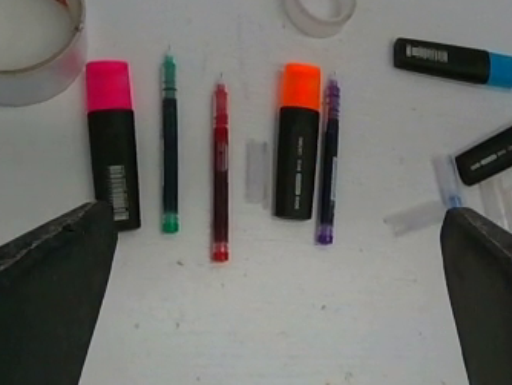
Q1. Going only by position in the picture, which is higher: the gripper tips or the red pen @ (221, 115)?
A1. the red pen @ (221, 115)

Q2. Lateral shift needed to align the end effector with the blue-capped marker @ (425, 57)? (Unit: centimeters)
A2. right: 9.8 centimeters

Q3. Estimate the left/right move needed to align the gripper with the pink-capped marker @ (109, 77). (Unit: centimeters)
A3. left: 11.0 centimeters

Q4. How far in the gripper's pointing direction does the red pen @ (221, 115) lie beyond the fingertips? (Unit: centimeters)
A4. 18.3 centimeters

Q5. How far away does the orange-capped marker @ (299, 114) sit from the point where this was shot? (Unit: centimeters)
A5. 39.7 centimeters

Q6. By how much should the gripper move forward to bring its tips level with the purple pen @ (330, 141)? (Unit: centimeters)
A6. 18.1 centimeters

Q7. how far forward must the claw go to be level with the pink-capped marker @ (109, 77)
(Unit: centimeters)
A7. 18.4 centimeters

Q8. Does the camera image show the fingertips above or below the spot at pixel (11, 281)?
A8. above

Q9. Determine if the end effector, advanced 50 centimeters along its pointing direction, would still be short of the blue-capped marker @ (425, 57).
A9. no

